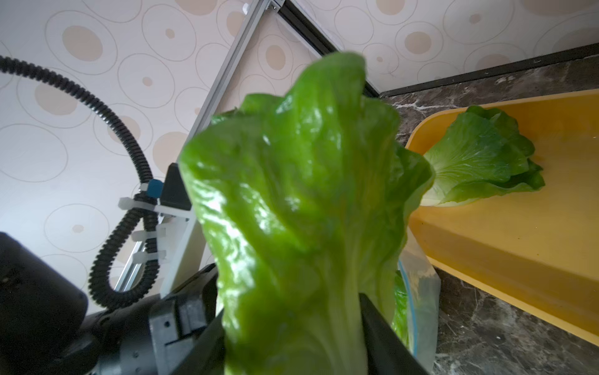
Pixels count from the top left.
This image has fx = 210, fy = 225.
Tell me the distance between the camera and the surface at [546, 337]. [centimetres] Just the number.
Answer: 24.9
Tell me the distance between the camera and the surface at [543, 47]. [centimetres] Just the number.
Answer: 36.8
Tell me the distance between the camera and the surface at [114, 171]. [centimetres] Just the number.
Answer: 46.2
